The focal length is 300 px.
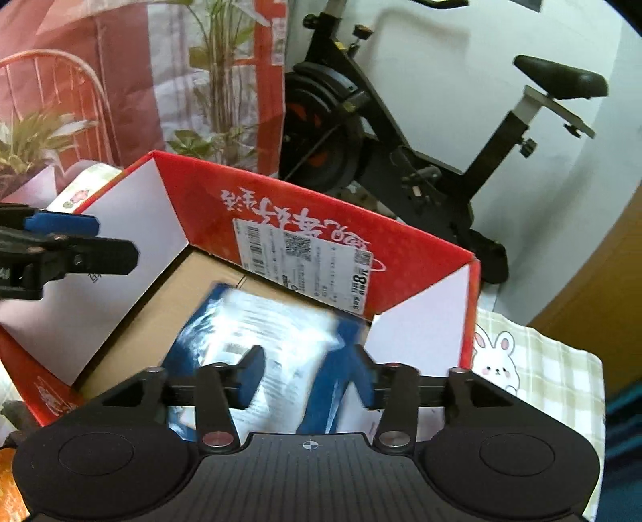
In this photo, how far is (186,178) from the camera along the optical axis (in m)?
0.253

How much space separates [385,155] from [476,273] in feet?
2.532

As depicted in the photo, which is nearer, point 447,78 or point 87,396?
point 87,396

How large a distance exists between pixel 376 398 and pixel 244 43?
793 mm

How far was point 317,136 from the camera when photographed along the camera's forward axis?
883mm

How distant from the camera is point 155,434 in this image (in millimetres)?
53

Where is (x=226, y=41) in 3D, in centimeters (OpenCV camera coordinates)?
(-18.7, -55.8, 51.6)

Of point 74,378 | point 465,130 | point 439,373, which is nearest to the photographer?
point 439,373

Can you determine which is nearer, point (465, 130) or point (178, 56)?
point (178, 56)

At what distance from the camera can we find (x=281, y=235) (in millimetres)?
253

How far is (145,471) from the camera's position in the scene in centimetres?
4.2

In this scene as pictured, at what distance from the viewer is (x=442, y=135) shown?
2.912 feet

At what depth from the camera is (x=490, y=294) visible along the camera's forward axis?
98.1cm

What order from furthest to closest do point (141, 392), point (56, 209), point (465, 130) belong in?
point (465, 130)
point (56, 209)
point (141, 392)

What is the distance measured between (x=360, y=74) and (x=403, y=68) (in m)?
0.268

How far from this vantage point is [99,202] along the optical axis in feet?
0.692

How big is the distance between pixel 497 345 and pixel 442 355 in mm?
195

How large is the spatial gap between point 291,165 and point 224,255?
81.8 centimetres

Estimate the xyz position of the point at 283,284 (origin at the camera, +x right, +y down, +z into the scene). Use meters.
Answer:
(-0.023, 0.003, 0.295)

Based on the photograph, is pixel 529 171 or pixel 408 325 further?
pixel 529 171

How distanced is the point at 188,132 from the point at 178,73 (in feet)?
0.517

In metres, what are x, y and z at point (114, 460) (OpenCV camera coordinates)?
(-0.038, 0.035, 0.042)

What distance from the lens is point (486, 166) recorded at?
62.5 cm
